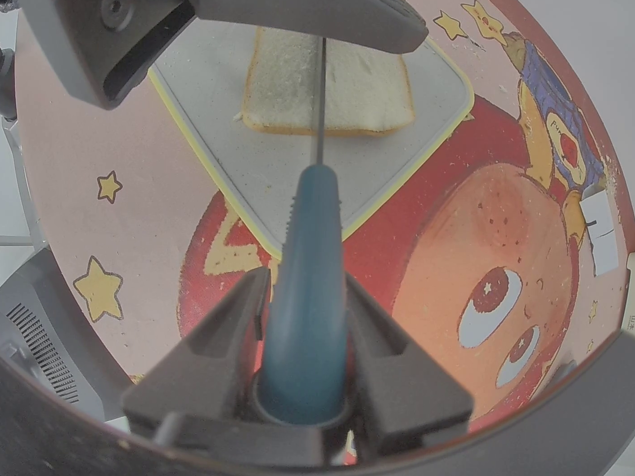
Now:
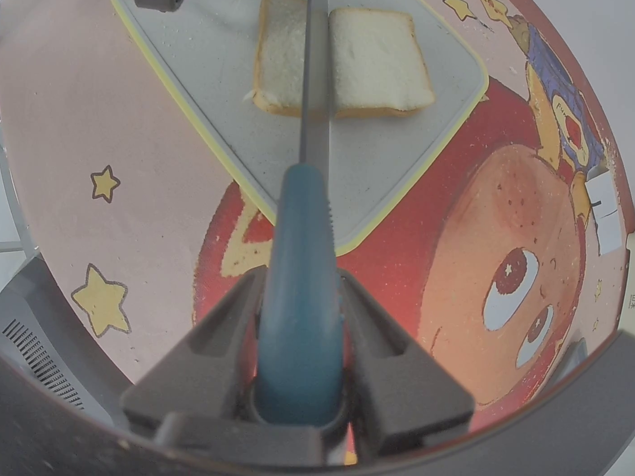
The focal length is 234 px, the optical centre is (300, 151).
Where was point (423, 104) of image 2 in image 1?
[401, 124]
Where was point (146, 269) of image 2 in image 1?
[140, 263]
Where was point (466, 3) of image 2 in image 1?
[458, 22]
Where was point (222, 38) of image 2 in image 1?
[216, 61]
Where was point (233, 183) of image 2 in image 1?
[219, 192]
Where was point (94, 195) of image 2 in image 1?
[99, 196]
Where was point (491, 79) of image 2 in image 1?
[478, 98]
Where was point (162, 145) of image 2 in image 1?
[159, 155]
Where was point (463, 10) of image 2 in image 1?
[454, 29]
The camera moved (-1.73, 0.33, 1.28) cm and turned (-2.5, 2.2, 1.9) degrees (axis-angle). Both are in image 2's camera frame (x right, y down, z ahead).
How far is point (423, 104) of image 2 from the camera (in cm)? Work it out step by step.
Match in image 1: (401, 124)
Lens distortion: too large to triangulate
Estimated depth ≈ 12.5 cm
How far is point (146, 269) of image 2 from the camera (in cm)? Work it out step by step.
Match in image 1: (140, 263)
Lens distortion: too large to triangulate
Estimated depth ≈ 10.2 cm
